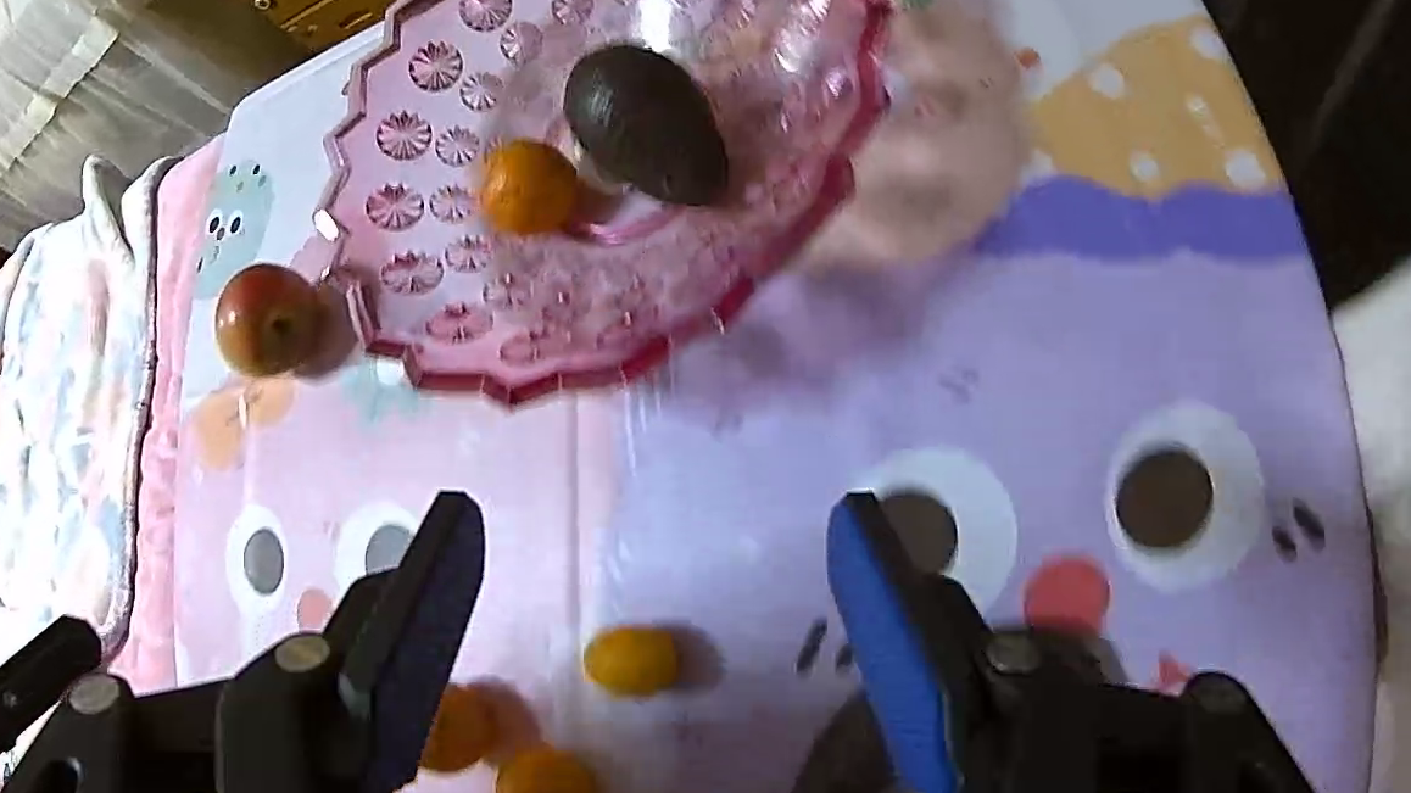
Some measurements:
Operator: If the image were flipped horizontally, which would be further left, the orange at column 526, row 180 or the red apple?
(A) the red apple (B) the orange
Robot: B
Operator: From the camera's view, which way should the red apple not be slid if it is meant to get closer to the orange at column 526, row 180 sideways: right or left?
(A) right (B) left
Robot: B
